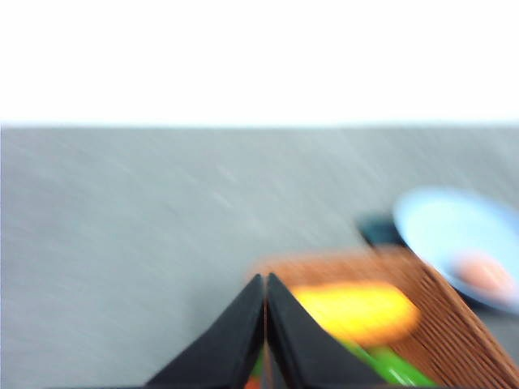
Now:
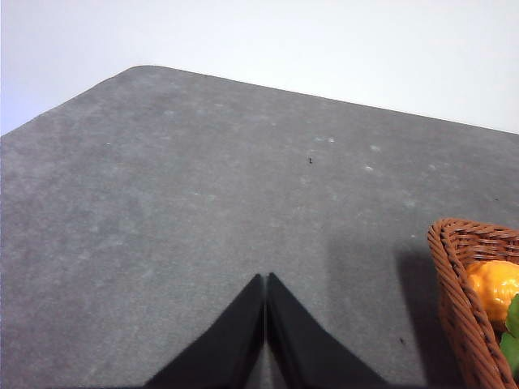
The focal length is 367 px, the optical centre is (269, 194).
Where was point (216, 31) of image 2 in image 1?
[51, 82]
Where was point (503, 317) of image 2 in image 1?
hidden
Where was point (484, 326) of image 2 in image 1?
hidden
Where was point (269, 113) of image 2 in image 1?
[127, 158]
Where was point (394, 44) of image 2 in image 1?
[231, 69]
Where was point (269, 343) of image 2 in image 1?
on the gripper
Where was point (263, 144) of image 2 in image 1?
[123, 201]
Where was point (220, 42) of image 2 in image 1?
[60, 92]
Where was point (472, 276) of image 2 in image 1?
hidden
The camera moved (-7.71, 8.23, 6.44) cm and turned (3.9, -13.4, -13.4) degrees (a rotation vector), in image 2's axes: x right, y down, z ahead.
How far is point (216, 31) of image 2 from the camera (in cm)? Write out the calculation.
Match in image 1: (51, 82)
Lens distortion: small
Without the rotation = (51, 82) rotated by (-3.9, 13.4, 13.4) degrees = (182, 85)
Disparity in y = 85 - 31 = 54 px
Pixels from centre = 85 - 194 = -109 px
Depth = (focal length * move down - pixels from centre * move ahead) / disparity = (367 * 8.23 - (-109) * 6.44) / 54 = (3020.41 - (-701.96)) / 54 = 3722.37 / 54 = 68.9 cm
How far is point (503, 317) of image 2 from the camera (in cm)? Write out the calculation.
Match in image 1: hidden, so can't triangulate
Depth ~ 24.0 cm
